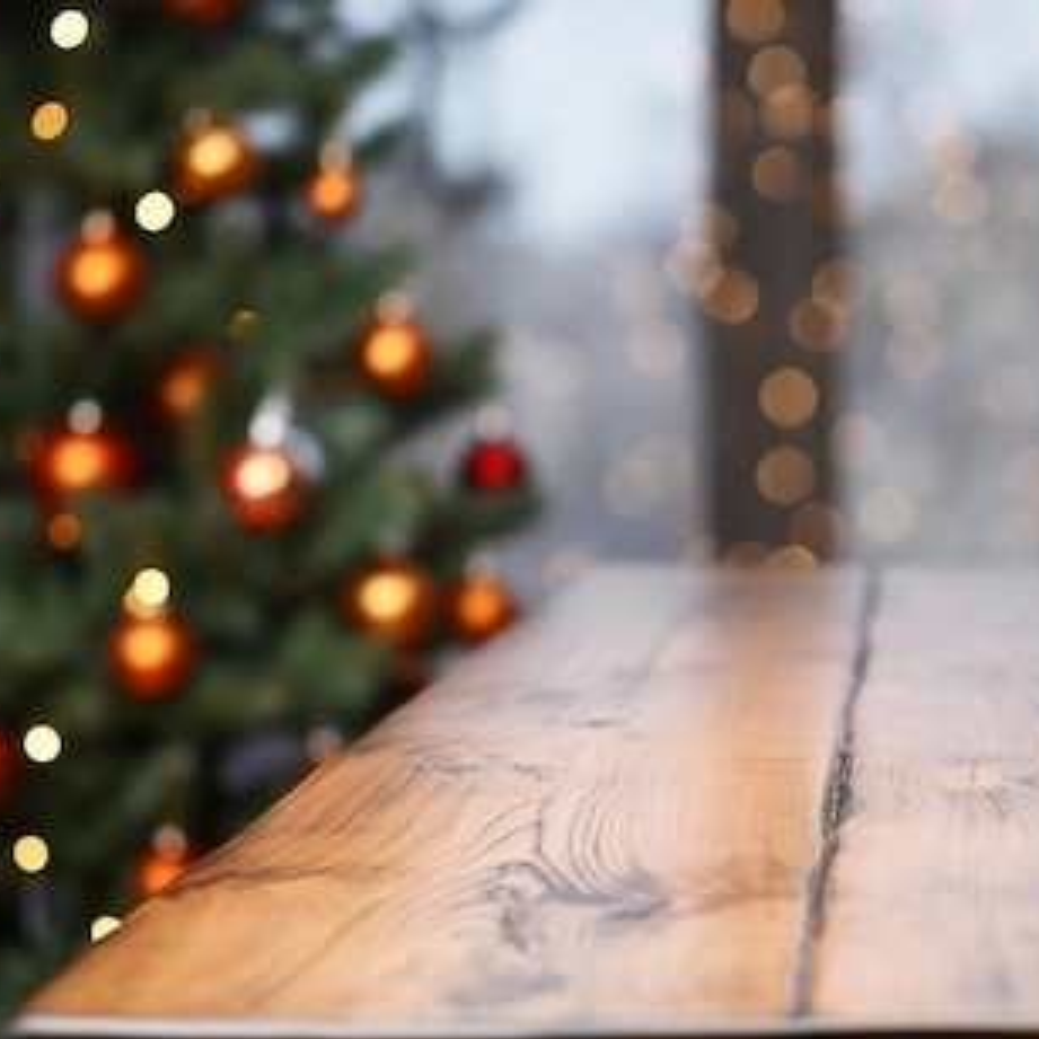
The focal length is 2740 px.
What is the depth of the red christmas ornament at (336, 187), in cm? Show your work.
Endpoints: (332, 163), (332, 221)
Real size ≈ 6.5 cm
Size in pixels = 221 − 163 = 58 px
Depth = focal length × real size / size in pixels = 2740 × 6.5 / 58 = 307.1 cm
